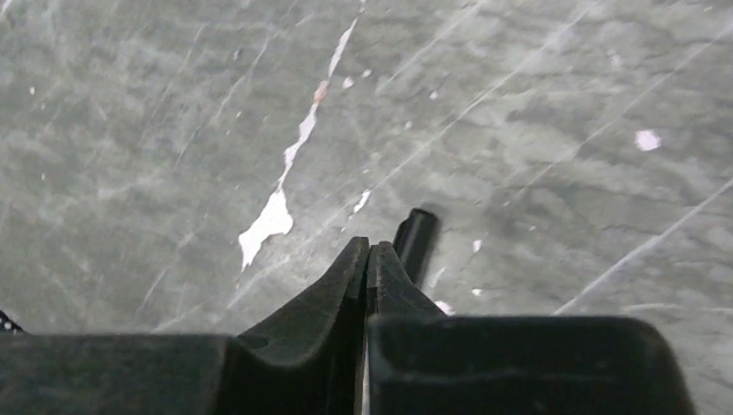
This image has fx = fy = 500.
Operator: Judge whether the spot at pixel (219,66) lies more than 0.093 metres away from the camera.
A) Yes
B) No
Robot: A) Yes
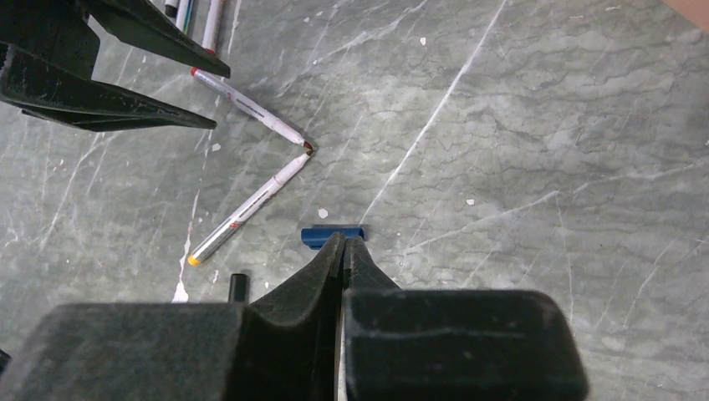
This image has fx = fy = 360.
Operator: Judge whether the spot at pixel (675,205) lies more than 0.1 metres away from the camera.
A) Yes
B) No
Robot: A) Yes
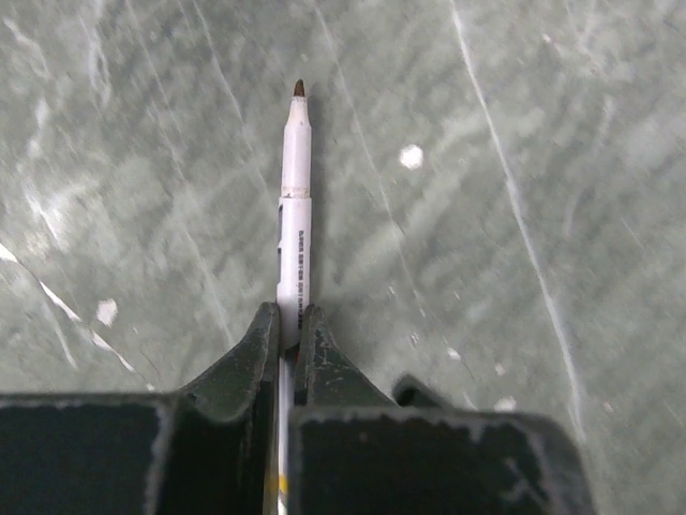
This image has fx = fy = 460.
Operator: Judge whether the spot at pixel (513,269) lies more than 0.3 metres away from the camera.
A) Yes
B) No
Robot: B) No
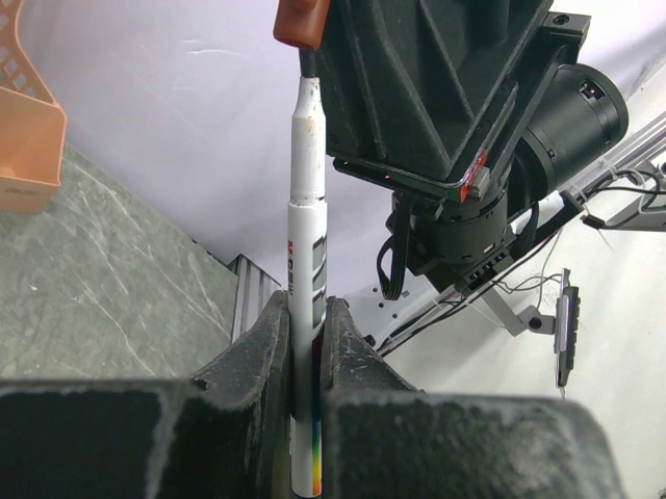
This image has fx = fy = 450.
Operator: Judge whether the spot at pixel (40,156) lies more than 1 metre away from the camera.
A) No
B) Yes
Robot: A) No
